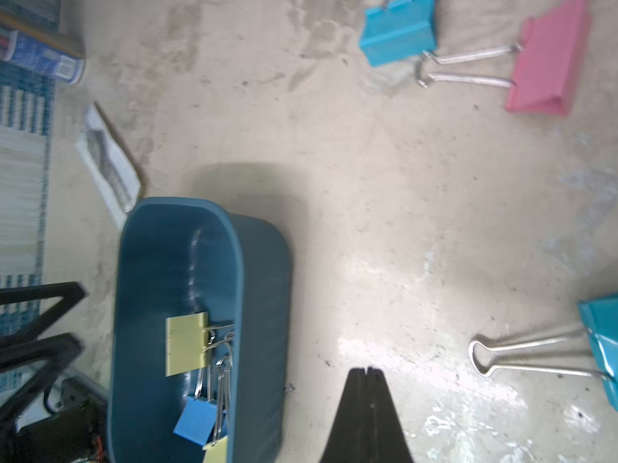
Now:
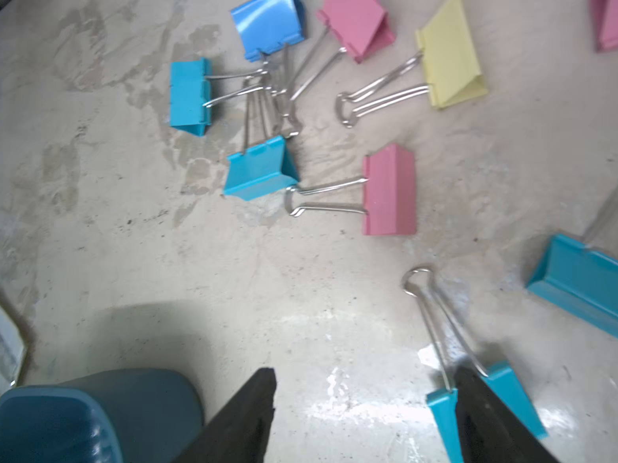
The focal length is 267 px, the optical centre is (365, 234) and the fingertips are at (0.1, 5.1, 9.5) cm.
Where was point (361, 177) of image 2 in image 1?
[516, 45]
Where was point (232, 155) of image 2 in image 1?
[370, 11]
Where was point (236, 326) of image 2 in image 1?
[337, 193]
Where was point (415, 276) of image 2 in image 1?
[555, 162]
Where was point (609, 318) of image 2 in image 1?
out of view
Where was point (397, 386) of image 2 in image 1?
[504, 271]
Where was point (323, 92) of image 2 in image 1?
out of view
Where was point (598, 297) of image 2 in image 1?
out of view
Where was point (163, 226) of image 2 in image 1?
[278, 89]
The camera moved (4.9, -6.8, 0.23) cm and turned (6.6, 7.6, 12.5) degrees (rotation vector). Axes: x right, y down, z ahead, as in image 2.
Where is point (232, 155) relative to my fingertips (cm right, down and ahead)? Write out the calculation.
Same point in image 1: (370, 11)
Lens distortion: small, but non-square pixels can throw off triangulation
Depth ~ 20.6 cm
Right of the camera ~ -10.3 cm
Down from the camera ~ -5.7 cm
Offset = (right, down, depth) - fingertips = (-10.3, -5.7, 20.6) - (0.1, 5.1, 9.5) = (-10.4, -10.8, 11.1) cm
Between the fingers? no
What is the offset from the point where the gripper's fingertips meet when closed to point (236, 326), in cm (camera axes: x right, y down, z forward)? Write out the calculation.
Same point in image 1: (337, 193)
Lens distortion: small, but non-square pixels can throw off triangulation
Depth ~ 21.7 cm
Right of the camera ~ -10.5 cm
Down from the camera ~ 7.0 cm
Offset = (right, down, depth) - fingertips = (-10.5, 7.0, 21.7) - (0.1, 5.1, 9.5) = (-10.6, 1.9, 12.2) cm
Between the fingers? no
